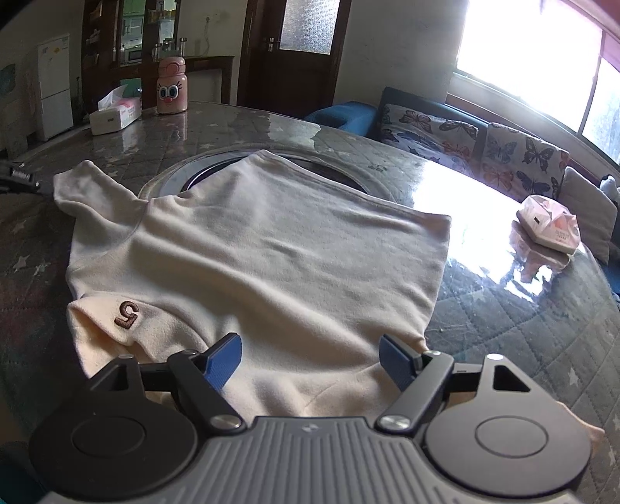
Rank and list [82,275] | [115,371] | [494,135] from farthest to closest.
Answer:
[494,135] > [82,275] > [115,371]

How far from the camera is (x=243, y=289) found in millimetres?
199

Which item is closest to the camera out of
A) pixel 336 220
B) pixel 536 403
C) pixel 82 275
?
pixel 536 403

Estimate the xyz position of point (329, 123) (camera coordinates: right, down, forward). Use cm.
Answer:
(8.8, -66.1, 119.4)

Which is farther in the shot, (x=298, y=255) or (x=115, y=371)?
(x=298, y=255)

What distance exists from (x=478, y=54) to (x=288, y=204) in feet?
8.818

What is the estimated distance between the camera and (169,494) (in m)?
0.032

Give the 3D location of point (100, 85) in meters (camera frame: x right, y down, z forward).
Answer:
(-2.987, -2.615, 2.614)

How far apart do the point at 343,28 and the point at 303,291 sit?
2.165 m

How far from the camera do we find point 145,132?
463 millimetres

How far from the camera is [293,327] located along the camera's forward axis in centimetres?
18.5

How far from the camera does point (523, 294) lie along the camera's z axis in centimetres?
25.7

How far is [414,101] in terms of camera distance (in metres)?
1.533

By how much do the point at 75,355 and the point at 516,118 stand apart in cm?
284.1

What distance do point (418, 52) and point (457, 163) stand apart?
2.773ft

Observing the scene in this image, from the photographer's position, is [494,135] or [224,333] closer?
[224,333]

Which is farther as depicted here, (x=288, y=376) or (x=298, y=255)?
(x=298, y=255)

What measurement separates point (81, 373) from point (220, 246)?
0.154 meters

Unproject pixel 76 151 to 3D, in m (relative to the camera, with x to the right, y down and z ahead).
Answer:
(-0.459, -0.230, 0.387)

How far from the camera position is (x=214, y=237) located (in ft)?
0.814

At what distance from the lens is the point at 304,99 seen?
2056 millimetres

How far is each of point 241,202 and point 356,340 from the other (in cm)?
19.1

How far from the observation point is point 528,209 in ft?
1.235
